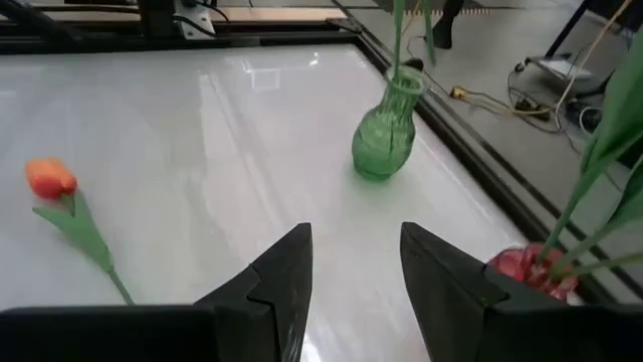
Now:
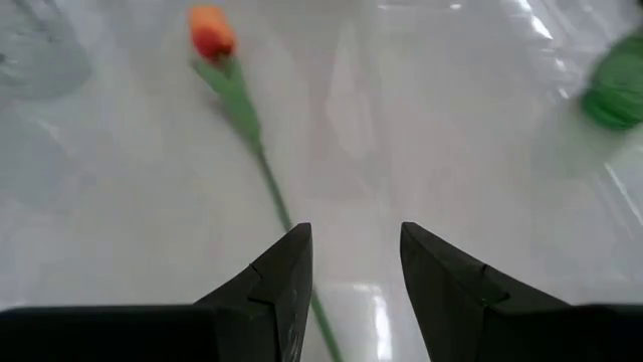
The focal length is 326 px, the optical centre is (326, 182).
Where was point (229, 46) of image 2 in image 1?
[71, 187]
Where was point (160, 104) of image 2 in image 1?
[5, 251]
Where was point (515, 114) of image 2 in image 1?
[312, 186]
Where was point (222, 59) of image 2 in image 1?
[65, 198]
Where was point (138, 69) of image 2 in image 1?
out of view
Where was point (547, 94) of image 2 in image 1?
[333, 165]
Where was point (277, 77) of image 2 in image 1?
[121, 201]
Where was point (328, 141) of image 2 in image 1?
[170, 244]
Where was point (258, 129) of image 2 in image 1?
[107, 251]
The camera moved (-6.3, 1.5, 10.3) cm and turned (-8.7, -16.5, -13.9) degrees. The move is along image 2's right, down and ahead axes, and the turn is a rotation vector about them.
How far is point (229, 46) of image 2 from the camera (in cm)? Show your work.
Same point in image 1: (71, 187)
Lens distortion: small
Without the rotation = (71, 187) rotated by (8.7, 16.5, 13.9) degrees = (204, 97)
Shift in y = 97 - 46 = 51 px
Pixels from centre = 97 - 182 = -85 px
Depth = (focal length · move down - pixels from centre · move ahead) / shift = (326 · 1.5 - (-85) · 10.3) / 51 = (489 - (-875.5)) / 51 = 1364.5 / 51 = 26.8 cm
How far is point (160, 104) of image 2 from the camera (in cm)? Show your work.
Same point in image 1: (5, 251)
Lens distortion: small
Without the rotation = (5, 251) rotated by (8.7, 16.5, 13.9) degrees = (152, 139)
Shift in y = 139 - 104 = 35 px
Pixels from centre = 139 - 182 = -43 px
Depth = (focal length · move down - pixels from centre · move ahead) / shift = (326 · 1.5 - (-43) · 10.3) / 35 = (489 - (-442.9)) / 35 = 931.9 / 35 = 26.6 cm
